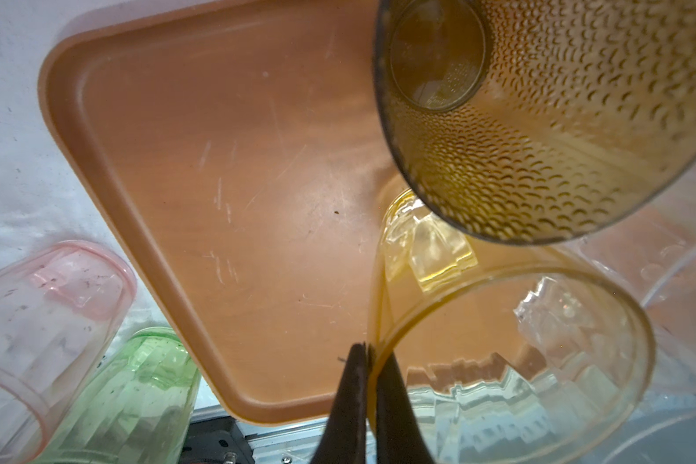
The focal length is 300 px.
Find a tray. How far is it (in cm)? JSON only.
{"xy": [209, 107], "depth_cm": 14.5}
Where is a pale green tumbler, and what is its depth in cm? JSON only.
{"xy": [124, 424], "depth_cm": 15.4}
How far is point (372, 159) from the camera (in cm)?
16.2
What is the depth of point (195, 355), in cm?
20.5
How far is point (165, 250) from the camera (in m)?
0.177
